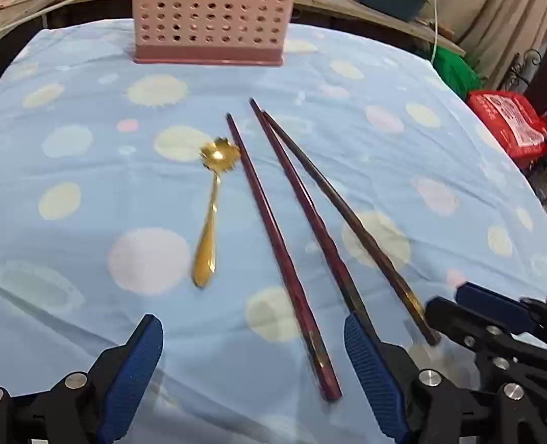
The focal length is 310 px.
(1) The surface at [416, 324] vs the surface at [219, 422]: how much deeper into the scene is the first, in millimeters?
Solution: That's about 52mm.
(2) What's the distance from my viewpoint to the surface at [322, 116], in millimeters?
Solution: Around 297mm.
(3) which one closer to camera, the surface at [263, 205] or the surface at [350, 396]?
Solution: The surface at [350, 396] is nearer.
